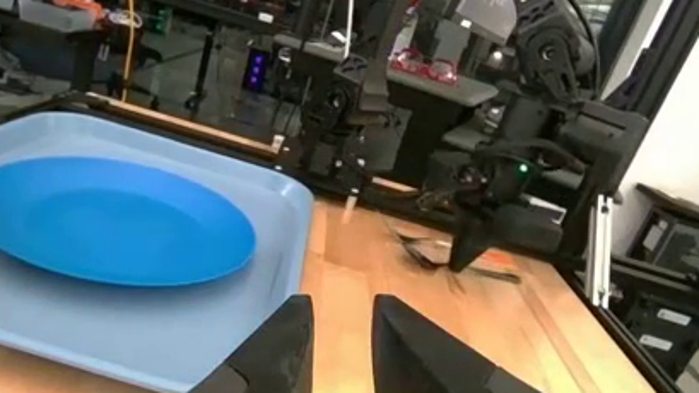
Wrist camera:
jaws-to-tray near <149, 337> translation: Left 109 mm / down 152 mm / forward 241 mm.
